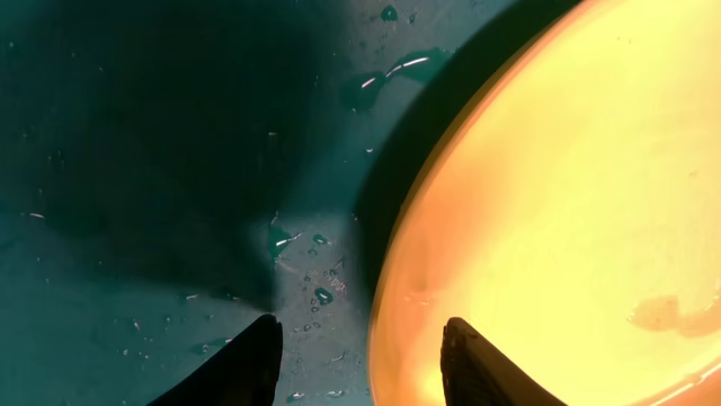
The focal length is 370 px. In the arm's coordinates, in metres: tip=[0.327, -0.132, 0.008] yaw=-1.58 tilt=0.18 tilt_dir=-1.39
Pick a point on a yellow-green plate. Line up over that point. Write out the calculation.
Yellow-green plate: at (563, 169)
Spot straight below the gripper: (351, 299)
Gap right in the picture ≈ 0.060 m
Gap up in the picture ≈ 0.038 m
Picture right, in the arm's axes = (cos(yaw), sin(yaw)) = (cos(-1.58), sin(-1.58)) = (-0.009, -1.000)
Picture up, in the arm's axes = (-sin(yaw), cos(yaw)) = (1.000, -0.009)
Move = gap right · picture right + gap up · picture up = 0.060 · (-0.009, -1.000) + 0.038 · (1.000, -0.009) = (0.037, -0.060) m
Target = tip + move = (0.327, -0.132) + (0.037, -0.060) = (0.364, -0.192) m
Distance to move = √(0.037² + (-0.060)²) = 0.070 m
Lined up already (within 0.02 m)? 0.070 ≥ 0.02, so no
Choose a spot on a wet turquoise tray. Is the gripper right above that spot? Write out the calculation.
Wet turquoise tray: at (134, 169)
Spot straight below the gripper: (351, 299)
Gap right in the picture ≈ -0.049 m
Gap up in the picture ≈ 0.043 m
Picture right, in the arm's axes = (cos(yaw), sin(yaw)) = (cos(-1.58), sin(-1.58)) = (-0.009, -1.000)
Picture up, in the arm's axes = (-sin(yaw), cos(yaw)) = (1.000, -0.009)
Move = gap right · picture right + gap up · picture up = -0.049 · (-0.009, -1.000) + 0.043 · (1.000, -0.009) = (0.043, 0.049) m
Target = tip + move = (0.327, -0.132) + (0.043, 0.049) = (0.370, -0.083) m
Distance to move = √(0.043² + 0.049²) = 0.065 m
Lined up (within 0.02 m)? 0.065 ≥ 0.02, so no
